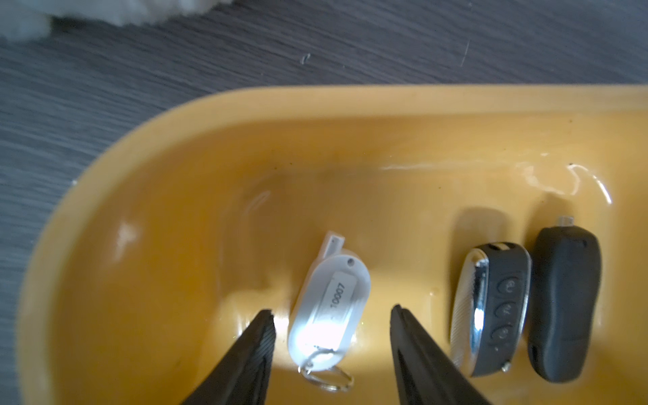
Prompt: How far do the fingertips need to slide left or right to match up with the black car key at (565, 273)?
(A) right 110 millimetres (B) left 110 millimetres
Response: A

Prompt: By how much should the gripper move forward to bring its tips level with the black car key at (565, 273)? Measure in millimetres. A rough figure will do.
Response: 16 millimetres

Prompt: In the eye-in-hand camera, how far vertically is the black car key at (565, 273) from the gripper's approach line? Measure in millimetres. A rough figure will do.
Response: up 10 millimetres

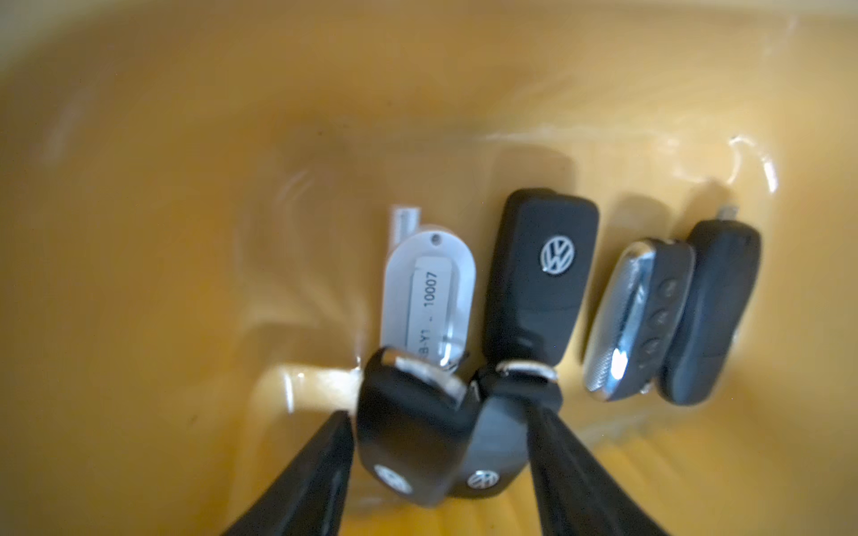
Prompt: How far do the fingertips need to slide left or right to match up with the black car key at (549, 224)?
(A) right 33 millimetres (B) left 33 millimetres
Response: A

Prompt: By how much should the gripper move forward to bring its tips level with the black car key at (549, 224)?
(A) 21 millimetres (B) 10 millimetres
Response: A

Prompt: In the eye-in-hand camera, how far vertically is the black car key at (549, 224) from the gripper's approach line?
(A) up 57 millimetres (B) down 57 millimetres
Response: A

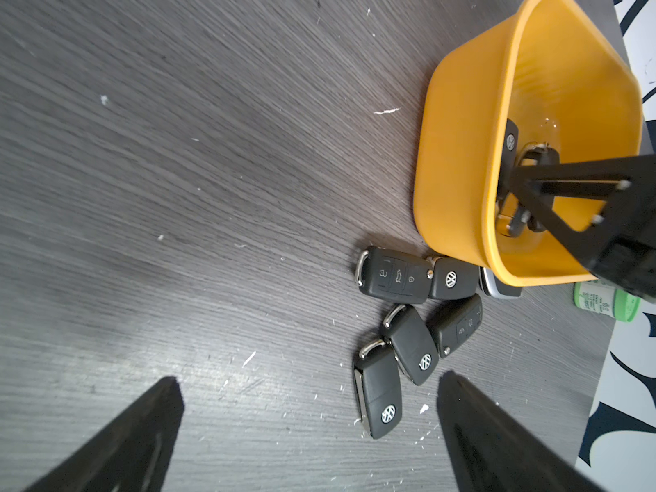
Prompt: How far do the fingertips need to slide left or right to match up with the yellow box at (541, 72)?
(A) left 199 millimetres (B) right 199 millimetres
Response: B

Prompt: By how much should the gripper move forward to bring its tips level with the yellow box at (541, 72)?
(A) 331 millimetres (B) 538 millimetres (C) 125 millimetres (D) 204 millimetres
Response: D

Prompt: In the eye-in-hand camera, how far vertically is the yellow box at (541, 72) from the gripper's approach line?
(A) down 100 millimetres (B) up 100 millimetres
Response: B

